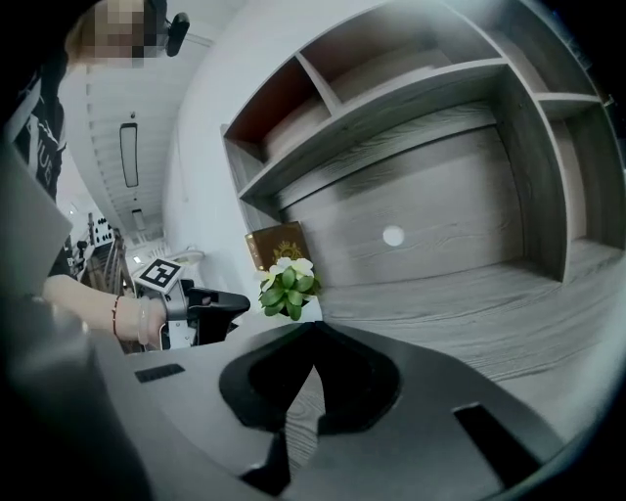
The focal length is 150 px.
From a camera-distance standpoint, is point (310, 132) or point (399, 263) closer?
point (310, 132)

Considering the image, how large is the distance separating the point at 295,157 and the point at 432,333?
14.70 inches

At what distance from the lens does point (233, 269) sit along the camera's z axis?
0.814 meters

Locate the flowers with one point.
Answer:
[288,284]

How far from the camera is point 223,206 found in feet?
2.250

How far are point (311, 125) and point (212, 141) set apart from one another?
677 mm

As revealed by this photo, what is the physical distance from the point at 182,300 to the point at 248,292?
672 mm

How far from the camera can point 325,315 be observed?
11.91 inches

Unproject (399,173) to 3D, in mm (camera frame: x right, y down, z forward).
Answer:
(180, -162, 266)

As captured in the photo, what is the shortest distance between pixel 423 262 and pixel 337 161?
0.301 metres

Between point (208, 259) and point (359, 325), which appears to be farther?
point (208, 259)

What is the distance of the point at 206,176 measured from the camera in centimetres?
72.7

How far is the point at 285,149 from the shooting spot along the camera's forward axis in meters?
0.391

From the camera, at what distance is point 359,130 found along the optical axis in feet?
0.727

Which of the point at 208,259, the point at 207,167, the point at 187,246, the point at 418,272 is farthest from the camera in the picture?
the point at 187,246

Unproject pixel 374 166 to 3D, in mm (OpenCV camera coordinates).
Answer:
(132, -185, 287)

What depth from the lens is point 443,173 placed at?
218mm

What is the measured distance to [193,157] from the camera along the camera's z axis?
0.805 metres
